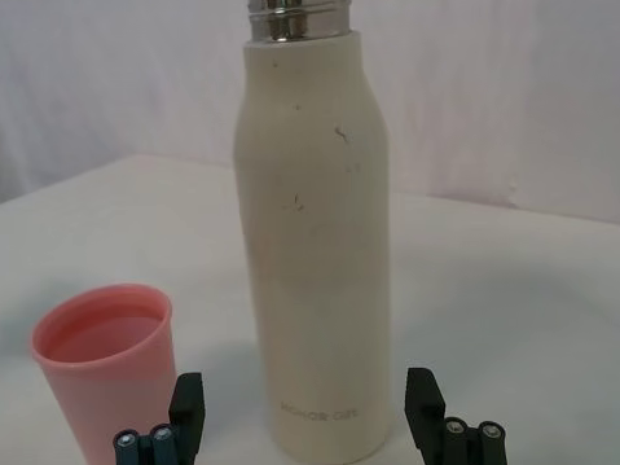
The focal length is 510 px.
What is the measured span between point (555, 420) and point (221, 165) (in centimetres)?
54.8

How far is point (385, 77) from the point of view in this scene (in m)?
0.533

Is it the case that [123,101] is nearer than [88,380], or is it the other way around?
[88,380]

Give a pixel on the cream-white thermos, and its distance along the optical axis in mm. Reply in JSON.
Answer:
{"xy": [312, 228], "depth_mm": 202}

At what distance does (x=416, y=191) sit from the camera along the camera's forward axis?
0.577 meters

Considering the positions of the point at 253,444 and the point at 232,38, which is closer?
the point at 253,444

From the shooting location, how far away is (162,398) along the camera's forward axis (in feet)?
0.813

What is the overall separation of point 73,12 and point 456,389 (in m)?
0.747

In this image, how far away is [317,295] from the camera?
21.6cm

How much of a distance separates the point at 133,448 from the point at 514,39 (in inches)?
17.78

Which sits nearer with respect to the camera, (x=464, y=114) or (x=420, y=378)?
(x=420, y=378)

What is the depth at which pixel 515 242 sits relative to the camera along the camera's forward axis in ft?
1.526

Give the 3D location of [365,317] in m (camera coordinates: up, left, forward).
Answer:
(-0.037, -0.024, 0.221)

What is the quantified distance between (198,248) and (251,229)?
296mm

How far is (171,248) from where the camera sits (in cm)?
50.4

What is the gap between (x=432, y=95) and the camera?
0.515 metres

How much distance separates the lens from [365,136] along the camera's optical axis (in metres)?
0.190

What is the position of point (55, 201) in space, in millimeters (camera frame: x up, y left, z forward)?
(41, 340, 661)

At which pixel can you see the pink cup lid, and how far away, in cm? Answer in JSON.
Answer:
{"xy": [109, 371], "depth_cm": 21.9}
